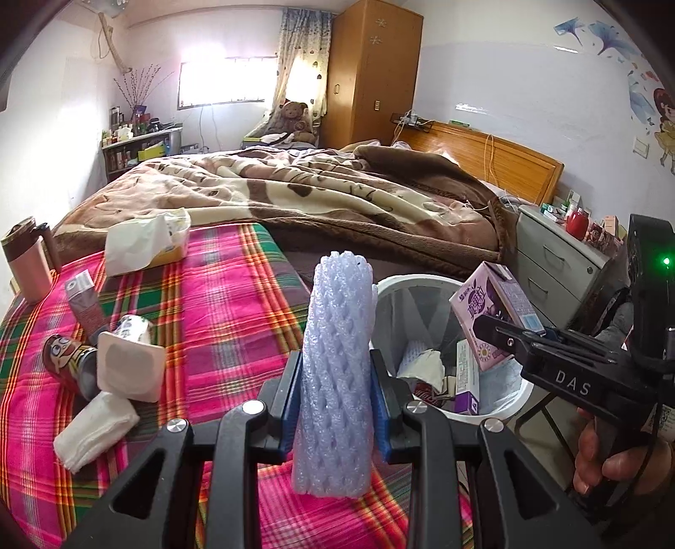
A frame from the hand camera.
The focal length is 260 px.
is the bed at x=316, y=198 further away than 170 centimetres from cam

No.

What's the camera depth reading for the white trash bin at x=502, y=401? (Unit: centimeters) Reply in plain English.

Approximately 24.9 centimetres.

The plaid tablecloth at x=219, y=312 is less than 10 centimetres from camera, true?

No.

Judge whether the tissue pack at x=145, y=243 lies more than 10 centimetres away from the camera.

Yes.

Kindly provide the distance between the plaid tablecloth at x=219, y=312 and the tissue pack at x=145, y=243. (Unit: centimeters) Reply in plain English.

Roughly 16.8 centimetres in a straight line.

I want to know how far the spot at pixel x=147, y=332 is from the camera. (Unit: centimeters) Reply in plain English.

It's roughly 18.3 centimetres from the lens.

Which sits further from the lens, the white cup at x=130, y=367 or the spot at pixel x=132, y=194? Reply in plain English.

The spot at pixel x=132, y=194, I'd say.

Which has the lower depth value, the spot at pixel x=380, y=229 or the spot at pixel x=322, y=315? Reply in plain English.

The spot at pixel x=322, y=315 is closer.

